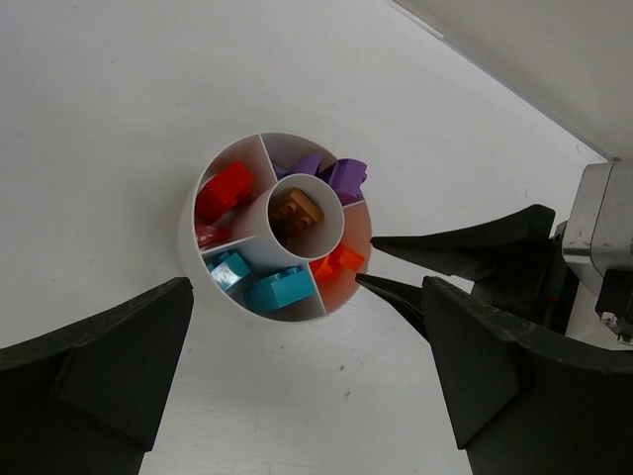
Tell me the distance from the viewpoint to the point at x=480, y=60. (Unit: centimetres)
approximately 62.8cm
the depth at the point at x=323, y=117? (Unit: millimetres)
approximately 443mm
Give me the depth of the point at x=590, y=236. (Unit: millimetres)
approximately 129mm
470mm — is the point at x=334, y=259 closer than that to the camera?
yes
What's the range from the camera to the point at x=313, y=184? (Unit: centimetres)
approximately 28.4cm
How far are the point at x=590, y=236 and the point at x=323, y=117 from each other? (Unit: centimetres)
approximately 35.6cm
